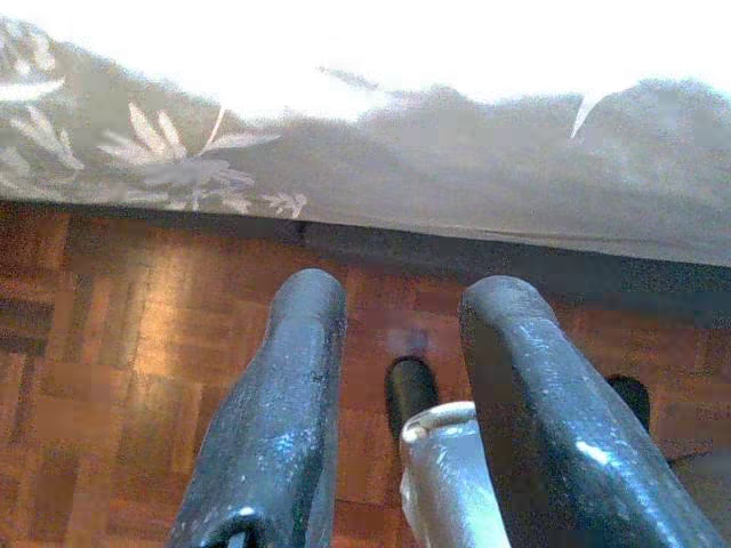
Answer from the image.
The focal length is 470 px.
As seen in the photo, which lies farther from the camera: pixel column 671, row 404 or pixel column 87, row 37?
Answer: Pixel column 671, row 404
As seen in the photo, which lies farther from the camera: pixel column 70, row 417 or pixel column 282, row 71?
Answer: Pixel column 70, row 417
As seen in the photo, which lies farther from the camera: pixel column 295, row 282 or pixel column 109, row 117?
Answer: Pixel column 109, row 117
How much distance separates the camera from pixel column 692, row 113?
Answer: About 0.217 m
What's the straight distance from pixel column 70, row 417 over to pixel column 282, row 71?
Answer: About 0.652 m
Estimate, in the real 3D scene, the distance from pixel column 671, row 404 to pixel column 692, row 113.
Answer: About 0.585 m
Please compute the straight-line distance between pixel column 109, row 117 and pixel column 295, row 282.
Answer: About 0.227 m
